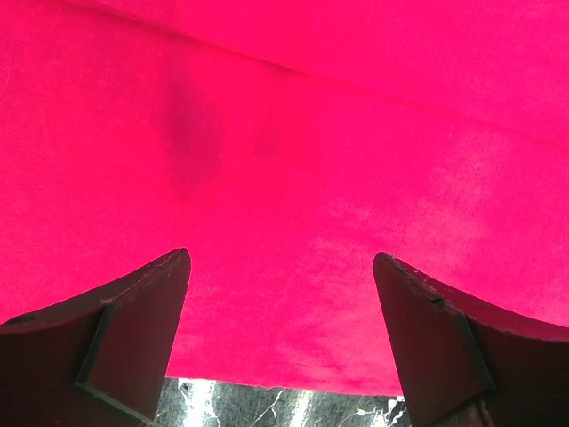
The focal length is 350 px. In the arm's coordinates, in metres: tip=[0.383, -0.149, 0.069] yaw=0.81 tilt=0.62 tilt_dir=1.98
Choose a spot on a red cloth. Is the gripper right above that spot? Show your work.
Red cloth: pixel (347, 131)
Going straight down, the gripper lands at: (256, 222)
Gap right in the picture ~ 0.053 m
Gap up in the picture ~ 0.052 m
Picture right, in the arm's axes = (cos(yaw), sin(yaw)) = (cos(0.81), sin(0.81)) = (0.689, 0.724)
Picture up, in the arm's axes = (-sin(yaw), cos(yaw)) = (-0.724, 0.689)
Move = gap right * picture right + gap up * picture up = 0.053 * (0.689, 0.724) + 0.052 * (-0.724, 0.689) = (-0.001, 0.074) m
Target = tip + move = (0.383, -0.149) + (-0.001, 0.074) = (0.382, -0.075) m
Distance to move = sqrt((-0.001)**2 + 0.074**2) = 0.074 m
Lined up (within 0.02 m)? 0.074 >= 0.02, so no
